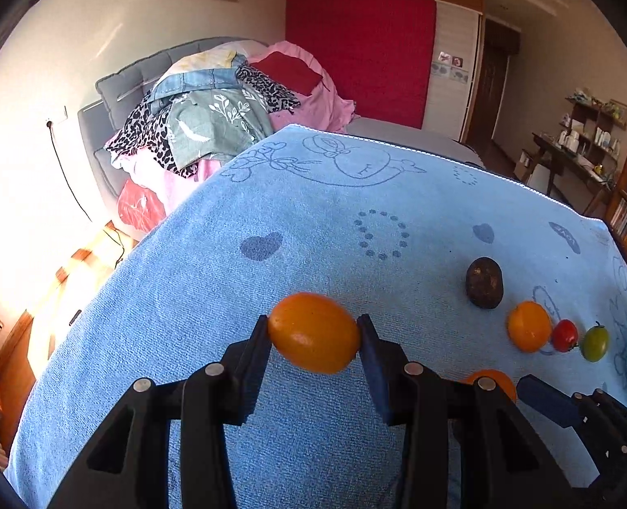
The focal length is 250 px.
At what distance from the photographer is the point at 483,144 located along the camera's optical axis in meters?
3.39

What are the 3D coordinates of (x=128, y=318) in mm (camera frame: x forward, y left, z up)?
(144, 136, -46)

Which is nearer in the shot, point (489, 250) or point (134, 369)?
point (134, 369)

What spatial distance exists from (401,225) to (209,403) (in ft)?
0.72

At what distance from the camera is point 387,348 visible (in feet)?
0.31

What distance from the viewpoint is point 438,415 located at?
0.06m

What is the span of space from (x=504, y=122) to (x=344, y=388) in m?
5.37

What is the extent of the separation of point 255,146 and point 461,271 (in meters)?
0.34

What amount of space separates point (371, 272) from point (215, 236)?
13.6 centimetres

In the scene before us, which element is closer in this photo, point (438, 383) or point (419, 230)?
point (438, 383)

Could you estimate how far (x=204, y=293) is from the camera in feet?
0.55

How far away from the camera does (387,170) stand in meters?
0.31

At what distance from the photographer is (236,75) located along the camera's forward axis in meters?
0.85

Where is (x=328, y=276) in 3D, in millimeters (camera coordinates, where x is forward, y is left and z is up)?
(185, -11, -16)

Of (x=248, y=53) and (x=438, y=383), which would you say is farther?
(x=248, y=53)

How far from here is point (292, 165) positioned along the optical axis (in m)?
0.31

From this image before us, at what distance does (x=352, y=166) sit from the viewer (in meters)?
0.31

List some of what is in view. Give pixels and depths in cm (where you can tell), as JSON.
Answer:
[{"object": "blue towel", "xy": [279, 423], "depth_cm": 11.0}, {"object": "red panel", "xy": [358, 49], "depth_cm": 213.1}, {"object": "desk", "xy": [566, 159]}, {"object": "small oval orange fruit", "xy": [315, 333], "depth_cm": 10.3}]
